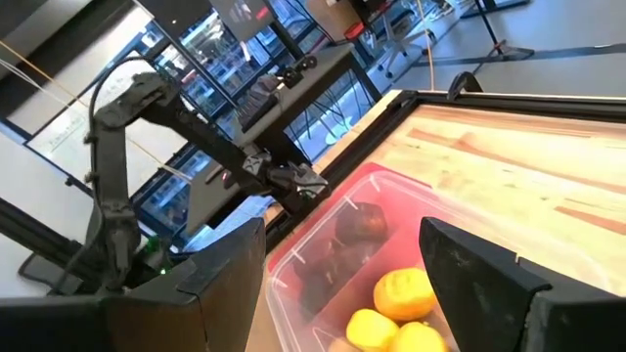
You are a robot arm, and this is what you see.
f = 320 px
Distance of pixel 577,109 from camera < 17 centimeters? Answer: No
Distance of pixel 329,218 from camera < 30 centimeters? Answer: No
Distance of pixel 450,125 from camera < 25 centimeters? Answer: No
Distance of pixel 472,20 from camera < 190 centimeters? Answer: No
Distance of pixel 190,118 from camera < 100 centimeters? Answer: Yes
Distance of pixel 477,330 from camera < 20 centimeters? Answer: Yes
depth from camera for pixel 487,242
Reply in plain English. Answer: About 8.4 centimeters from the camera.
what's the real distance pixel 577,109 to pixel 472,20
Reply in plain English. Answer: Looks like 326.3 centimeters.
